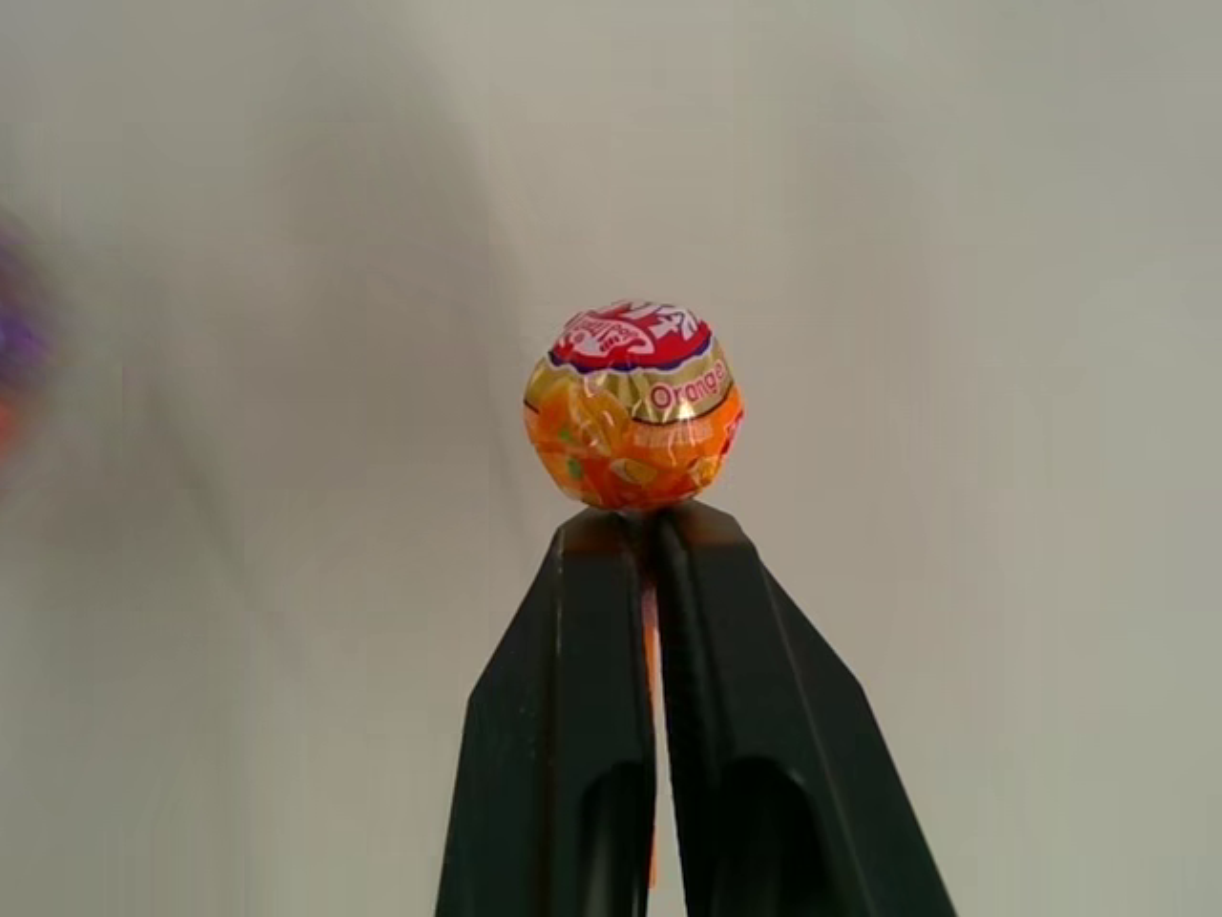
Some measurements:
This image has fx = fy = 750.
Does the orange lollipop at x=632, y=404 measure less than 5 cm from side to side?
Yes
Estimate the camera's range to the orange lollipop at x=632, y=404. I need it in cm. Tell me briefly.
The camera is separated from the orange lollipop at x=632, y=404 by 8.7 cm.
